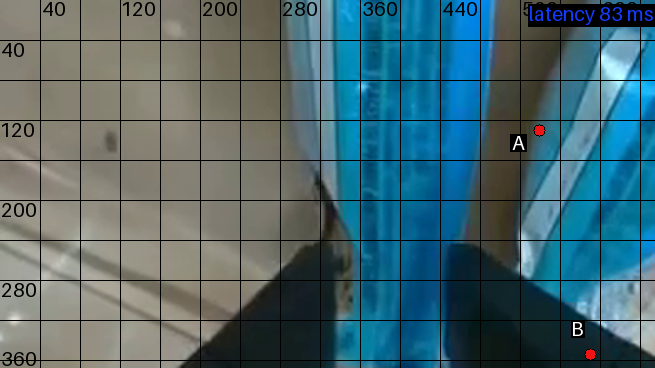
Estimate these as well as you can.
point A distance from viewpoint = 13.1 cm
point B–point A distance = 6.4 cm
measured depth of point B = 7.3 cm
